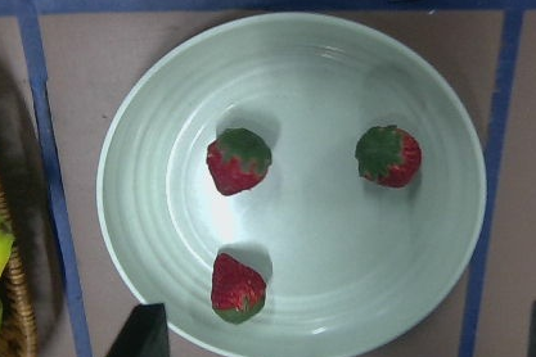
**Tell me the gap between the fingertips and the plate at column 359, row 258.
(A) 18.5 cm
(B) 8.8 cm**
A

**The strawberry at column 387, row 153 - right of the hand or not?
(A) Yes
(B) No**
A

**Tool tip moves 30 cm along its heading. Still short of the strawberry at column 387, row 153 afterwards?
(A) Yes
(B) No**
B

